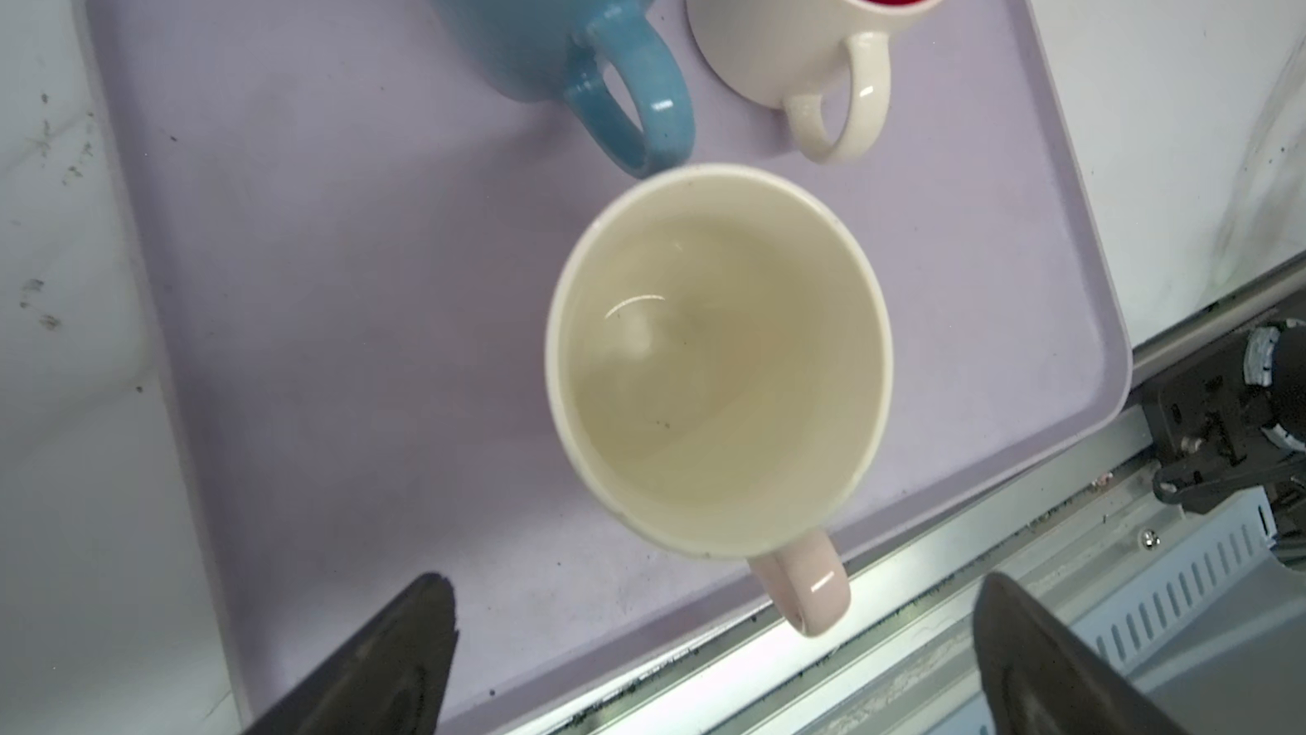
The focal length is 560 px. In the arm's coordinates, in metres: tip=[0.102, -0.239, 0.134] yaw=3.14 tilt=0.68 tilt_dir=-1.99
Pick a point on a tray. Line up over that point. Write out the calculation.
Tray: pixel (271, 196)
Going straight down, the gripper lands at: (677, 574)
Gap right in the picture ~ -0.113 m
Gap up in the picture ~ 0.094 m
Picture right, in the arm's axes = (cos(yaw), sin(yaw)) = (cos(3.14), sin(3.14)) = (-1.000, 0.002)
Picture up, in the arm's axes = (-sin(yaw), cos(yaw)) = (-0.002, -1.000)
Move = gap right * picture right + gap up * picture up = -0.113 * (-1.000, 0.002) + 0.094 * (-0.002, -1.000) = (0.113, -0.094) m
Goal = tip + move = (0.102, -0.239) + (0.113, -0.094) = (0.215, -0.333) m
Length of the move = sqrt(0.113**2 + (-0.094)**2) = 0.147 m
Lined up to begin with (within 0.02 m)? 0.147 >= 0.02, so no
